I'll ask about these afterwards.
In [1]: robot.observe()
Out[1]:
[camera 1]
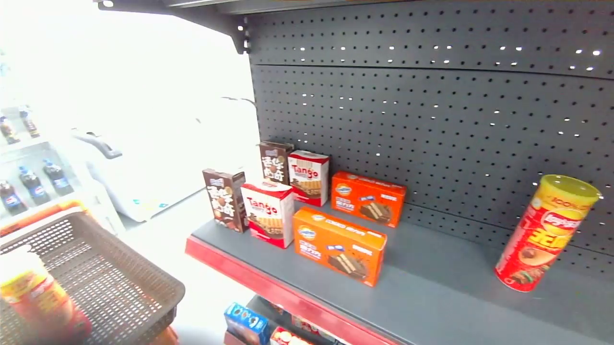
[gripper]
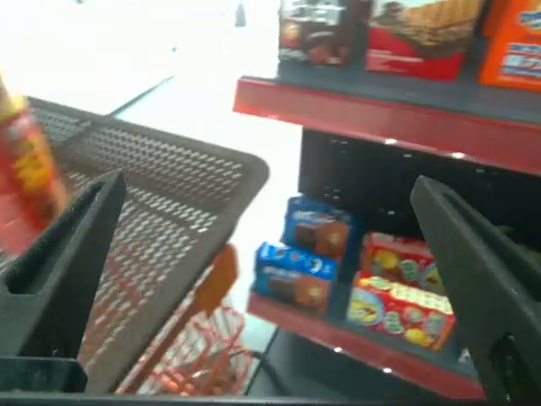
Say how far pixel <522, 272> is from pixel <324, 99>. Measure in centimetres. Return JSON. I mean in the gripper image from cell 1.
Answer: {"value_cm": 27.9}
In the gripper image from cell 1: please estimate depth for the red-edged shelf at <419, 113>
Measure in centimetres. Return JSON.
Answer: {"value_cm": 32.7}
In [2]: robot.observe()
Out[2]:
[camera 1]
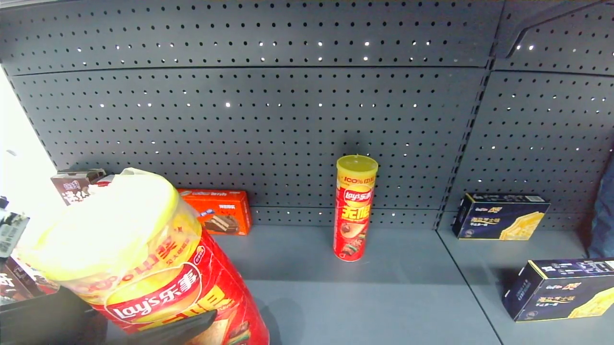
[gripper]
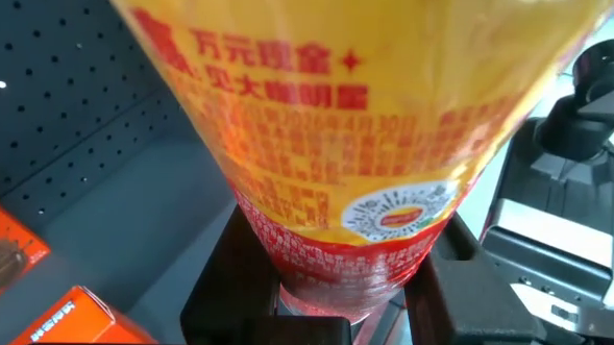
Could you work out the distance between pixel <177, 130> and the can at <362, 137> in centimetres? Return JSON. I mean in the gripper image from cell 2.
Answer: {"value_cm": 44.6}
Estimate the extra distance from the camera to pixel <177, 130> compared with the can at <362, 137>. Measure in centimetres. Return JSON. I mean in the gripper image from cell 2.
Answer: {"value_cm": 40.7}
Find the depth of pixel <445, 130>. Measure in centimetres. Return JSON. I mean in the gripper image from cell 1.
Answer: {"value_cm": 32.5}
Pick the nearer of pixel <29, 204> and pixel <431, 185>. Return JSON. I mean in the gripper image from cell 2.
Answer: {"value": "pixel <431, 185>"}
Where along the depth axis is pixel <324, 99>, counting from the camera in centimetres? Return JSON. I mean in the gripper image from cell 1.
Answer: {"value_cm": 34.7}
